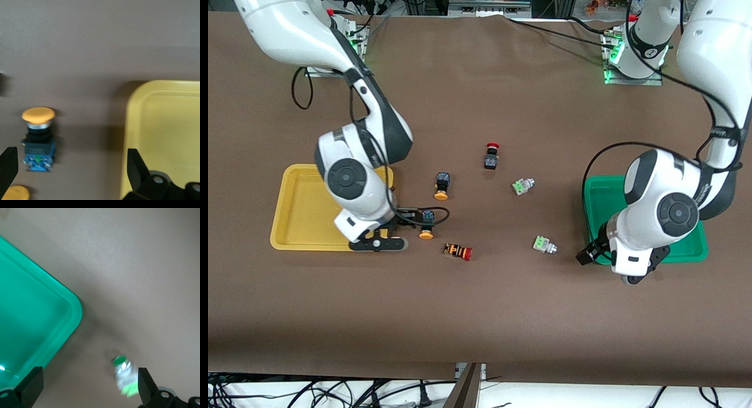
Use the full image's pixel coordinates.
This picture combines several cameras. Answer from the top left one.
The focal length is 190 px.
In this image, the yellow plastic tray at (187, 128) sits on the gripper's right.
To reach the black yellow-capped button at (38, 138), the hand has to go left.
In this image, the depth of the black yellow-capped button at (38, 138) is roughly 23 centimetres.
